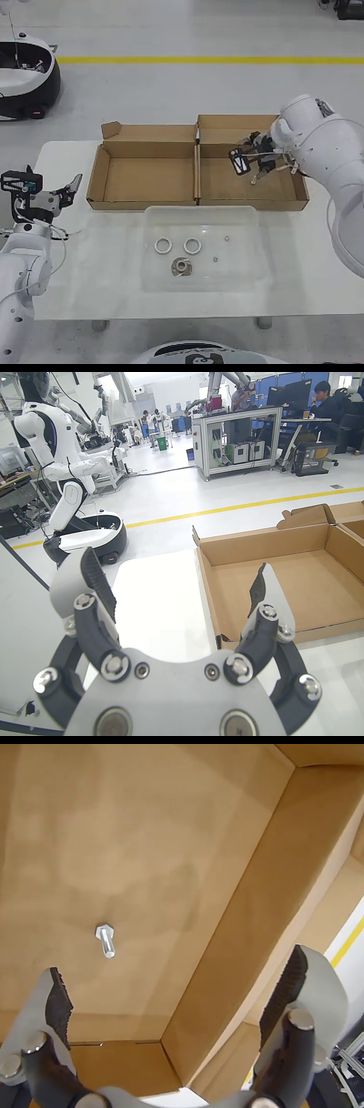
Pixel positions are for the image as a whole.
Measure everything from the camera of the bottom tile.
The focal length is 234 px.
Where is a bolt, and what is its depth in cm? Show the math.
Pixel: (105, 940)
Endpoints: (103, 924), (105, 957)
Apparent size = sqrt((105 - 103)**2 + (957 - 924)**2) = 33 px
True size ~ 2.7 cm
Distance = focal length * true size / apparent size = 234 * 2.7 / 33 = 19.1 cm
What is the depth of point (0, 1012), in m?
0.19
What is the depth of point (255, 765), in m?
0.17
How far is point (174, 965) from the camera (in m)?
0.24
